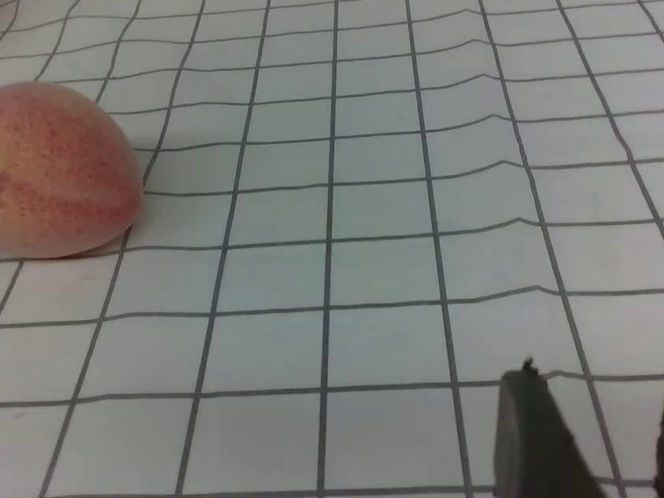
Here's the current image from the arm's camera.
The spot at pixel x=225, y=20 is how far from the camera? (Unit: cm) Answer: 48.6cm
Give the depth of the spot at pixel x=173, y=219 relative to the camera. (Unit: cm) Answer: 34.0cm
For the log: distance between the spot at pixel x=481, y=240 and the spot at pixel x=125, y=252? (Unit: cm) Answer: 16.0cm
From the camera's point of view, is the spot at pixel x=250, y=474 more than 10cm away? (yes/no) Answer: yes
